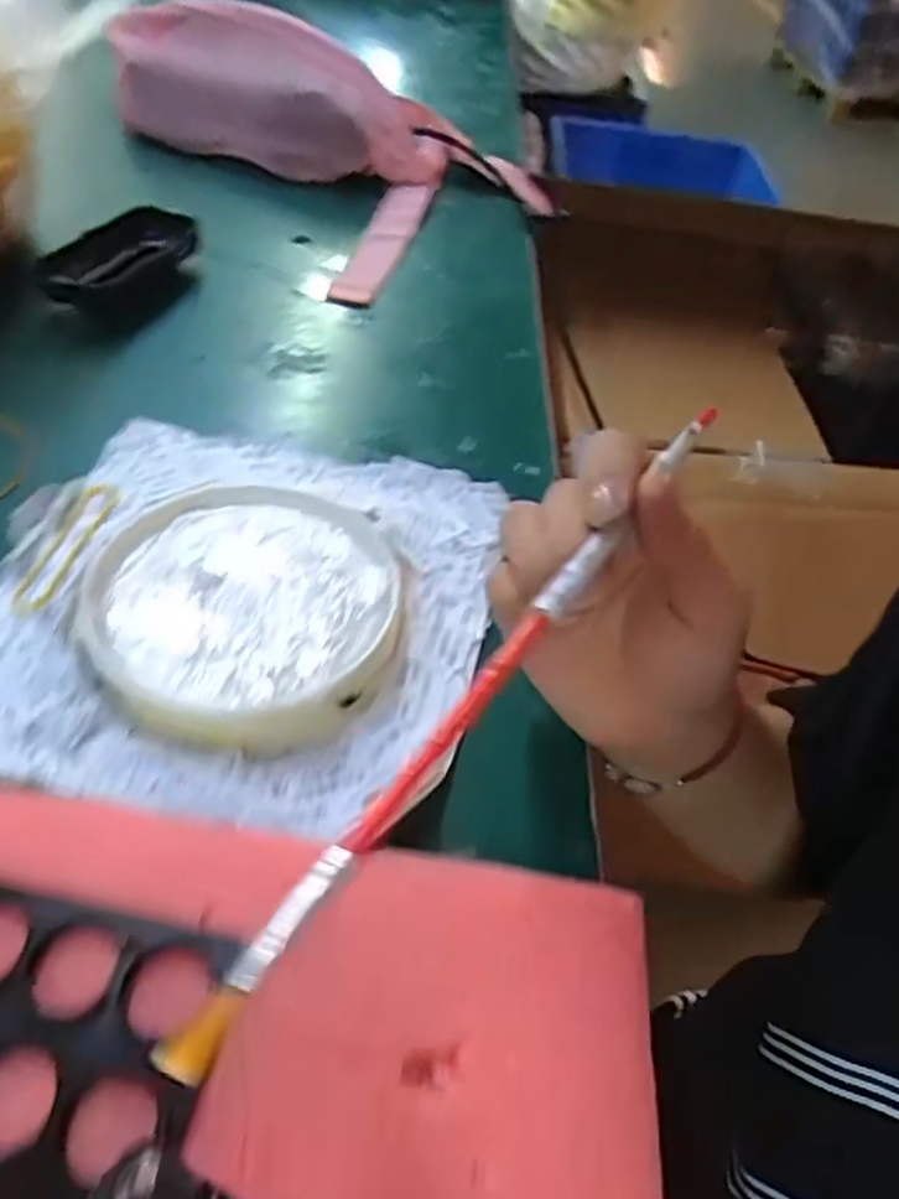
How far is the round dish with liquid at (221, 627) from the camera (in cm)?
32.1
